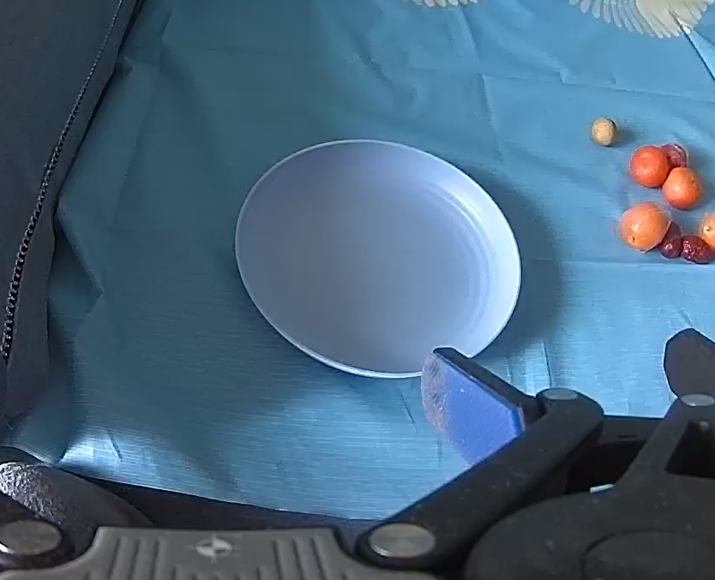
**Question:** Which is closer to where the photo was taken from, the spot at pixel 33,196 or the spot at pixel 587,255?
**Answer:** The spot at pixel 33,196.

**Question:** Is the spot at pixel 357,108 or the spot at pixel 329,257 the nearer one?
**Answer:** The spot at pixel 329,257.

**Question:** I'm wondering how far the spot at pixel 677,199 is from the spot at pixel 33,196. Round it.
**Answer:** 0.52m.

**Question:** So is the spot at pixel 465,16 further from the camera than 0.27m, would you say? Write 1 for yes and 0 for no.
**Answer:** 1

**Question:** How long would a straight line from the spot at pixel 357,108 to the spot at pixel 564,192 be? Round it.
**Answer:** 0.19m.

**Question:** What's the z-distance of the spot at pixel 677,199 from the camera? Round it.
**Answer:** 0.51m.

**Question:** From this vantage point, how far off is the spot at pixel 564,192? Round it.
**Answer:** 0.52m.

